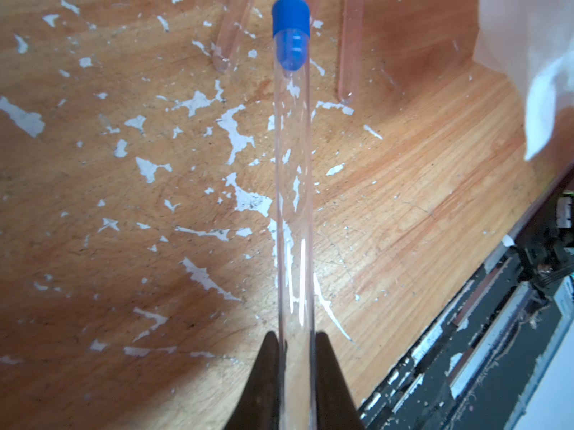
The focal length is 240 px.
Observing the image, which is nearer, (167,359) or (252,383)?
(252,383)

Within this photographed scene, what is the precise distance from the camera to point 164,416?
12.6 cm

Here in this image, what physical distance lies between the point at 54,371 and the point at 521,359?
0.354m

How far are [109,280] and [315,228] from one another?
4.49 inches

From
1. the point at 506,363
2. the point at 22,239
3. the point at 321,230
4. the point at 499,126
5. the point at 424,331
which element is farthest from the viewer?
the point at 499,126

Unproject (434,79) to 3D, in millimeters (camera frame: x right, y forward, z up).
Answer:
(139, 214, 118)

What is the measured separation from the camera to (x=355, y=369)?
164 mm

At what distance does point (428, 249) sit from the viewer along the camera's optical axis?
0.195m

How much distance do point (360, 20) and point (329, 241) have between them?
0.557ft

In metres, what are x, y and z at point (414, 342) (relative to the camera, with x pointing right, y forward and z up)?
(0.098, 0.182, -0.091)

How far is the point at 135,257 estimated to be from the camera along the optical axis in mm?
127

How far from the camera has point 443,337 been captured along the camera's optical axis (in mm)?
196

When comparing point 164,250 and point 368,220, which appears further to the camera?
point 368,220

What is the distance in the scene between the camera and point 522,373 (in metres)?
0.224

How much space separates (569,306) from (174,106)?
1.438ft

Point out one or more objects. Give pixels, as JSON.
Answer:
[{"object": "see-through test tube", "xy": [293, 186]}]

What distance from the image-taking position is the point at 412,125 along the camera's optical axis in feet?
0.656

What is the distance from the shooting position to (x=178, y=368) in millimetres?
130
